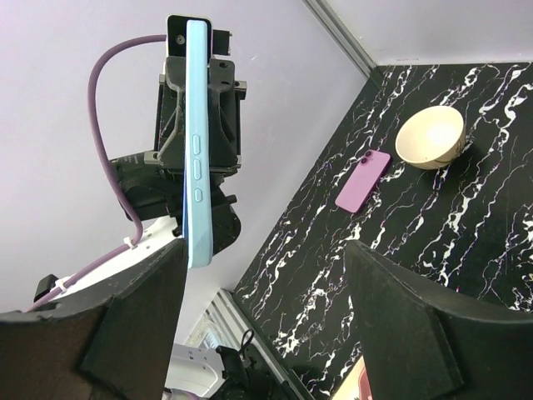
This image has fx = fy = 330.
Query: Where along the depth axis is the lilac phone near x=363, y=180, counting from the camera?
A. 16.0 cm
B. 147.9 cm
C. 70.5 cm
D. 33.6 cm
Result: C
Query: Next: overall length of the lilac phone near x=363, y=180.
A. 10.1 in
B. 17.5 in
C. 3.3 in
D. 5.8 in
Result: D
